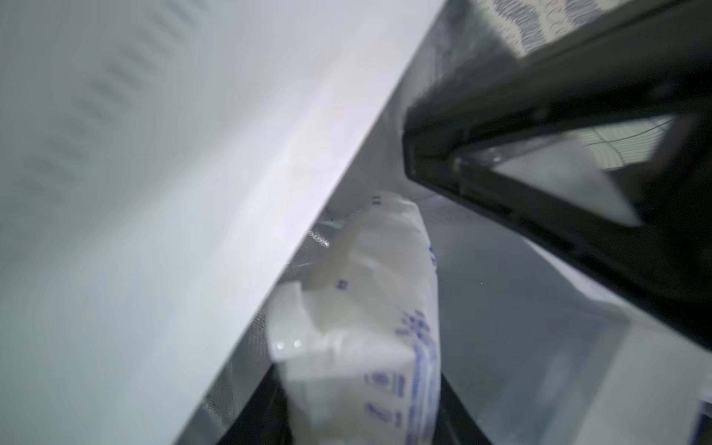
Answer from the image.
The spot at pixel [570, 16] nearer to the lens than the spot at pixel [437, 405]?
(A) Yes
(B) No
(B)

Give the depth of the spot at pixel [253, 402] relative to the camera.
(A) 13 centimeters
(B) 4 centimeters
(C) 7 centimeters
(C)

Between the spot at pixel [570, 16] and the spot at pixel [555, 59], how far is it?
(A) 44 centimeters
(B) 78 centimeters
(A)

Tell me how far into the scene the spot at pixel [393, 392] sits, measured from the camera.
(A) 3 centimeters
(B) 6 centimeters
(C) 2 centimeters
(B)

